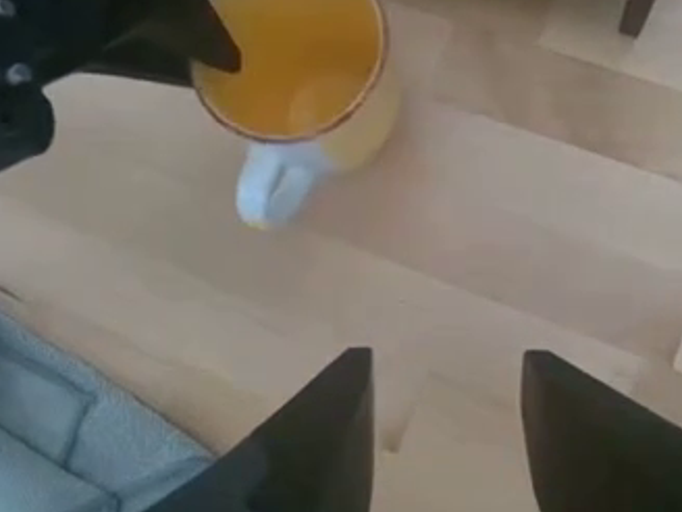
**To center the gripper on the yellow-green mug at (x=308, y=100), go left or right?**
left

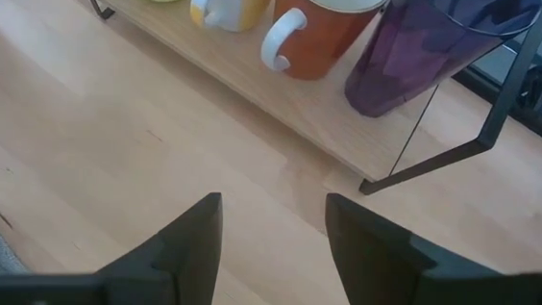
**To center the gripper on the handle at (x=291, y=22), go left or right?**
right

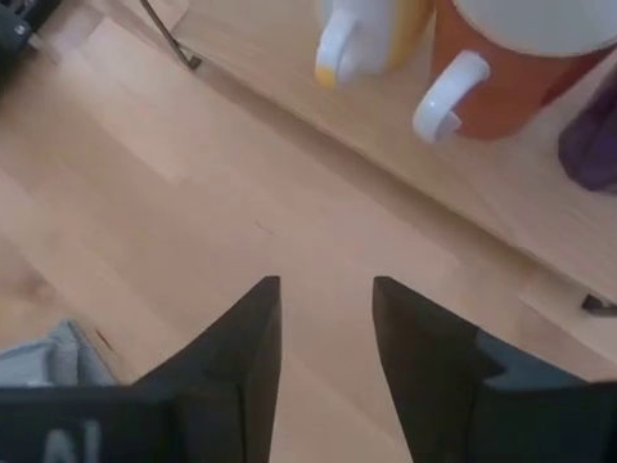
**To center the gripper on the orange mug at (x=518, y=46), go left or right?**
right

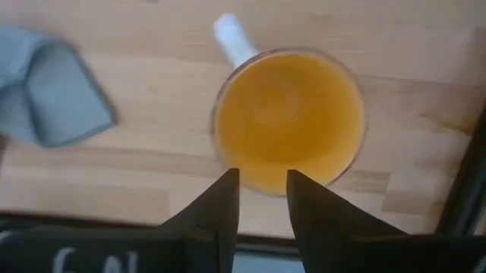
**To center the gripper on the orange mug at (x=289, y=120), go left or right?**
right

